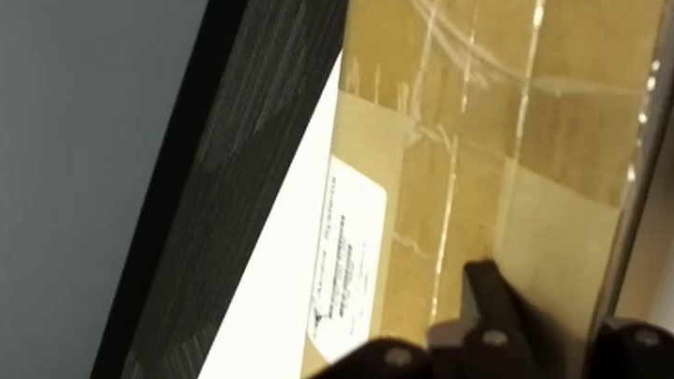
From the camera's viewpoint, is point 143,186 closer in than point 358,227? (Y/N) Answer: N
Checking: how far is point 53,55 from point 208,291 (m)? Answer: 0.61 m
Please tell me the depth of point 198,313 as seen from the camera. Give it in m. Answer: 1.65 m
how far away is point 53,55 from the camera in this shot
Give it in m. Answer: 1.34 m
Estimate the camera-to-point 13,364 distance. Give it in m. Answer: 1.66 m
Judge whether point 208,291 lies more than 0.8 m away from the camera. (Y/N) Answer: Y
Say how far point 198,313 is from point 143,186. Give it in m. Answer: 0.33 m
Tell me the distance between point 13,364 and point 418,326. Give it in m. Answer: 1.71 m
